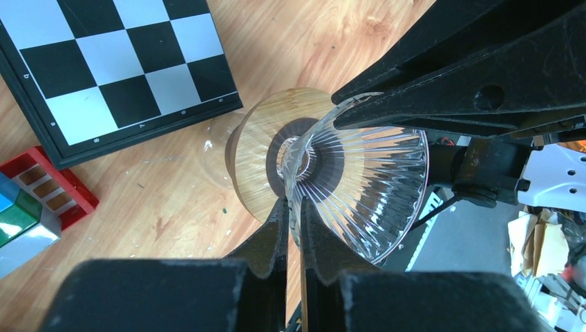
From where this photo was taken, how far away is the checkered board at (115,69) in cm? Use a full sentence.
In camera coordinates, the checkered board has a depth of 23.6 centimeters.
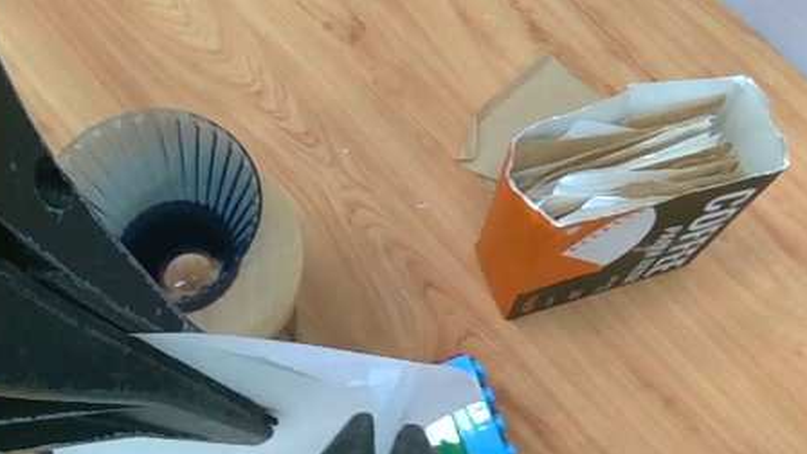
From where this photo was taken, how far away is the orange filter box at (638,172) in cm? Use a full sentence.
In camera coordinates, the orange filter box has a depth of 38.8 centimeters.
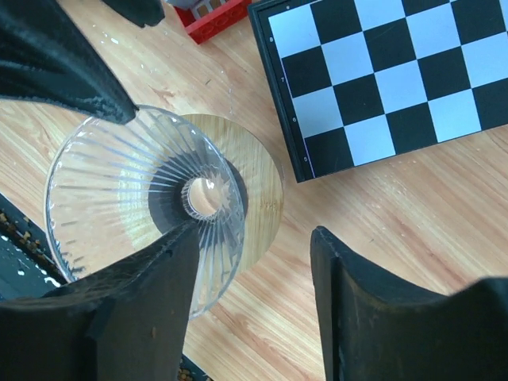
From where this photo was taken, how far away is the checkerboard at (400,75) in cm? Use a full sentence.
In camera coordinates, the checkerboard has a depth of 28.2 centimeters.
